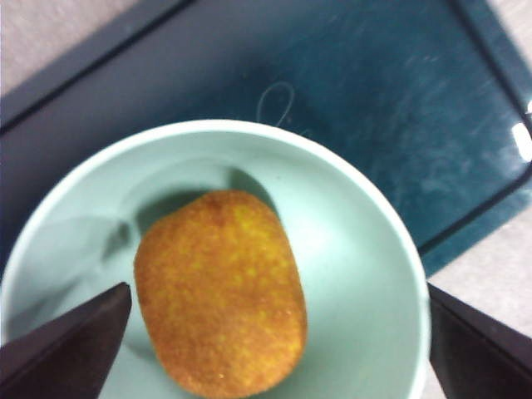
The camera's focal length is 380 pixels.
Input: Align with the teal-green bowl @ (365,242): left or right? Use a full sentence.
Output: For alignment with the teal-green bowl, the direction of travel is right.
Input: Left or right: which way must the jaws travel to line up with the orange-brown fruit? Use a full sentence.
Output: With the gripper as reference, the orange-brown fruit sits to the left.
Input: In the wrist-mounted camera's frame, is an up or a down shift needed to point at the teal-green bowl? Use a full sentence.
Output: For the fingers to point right at the teal-green bowl, the wrist-cam view says move up.
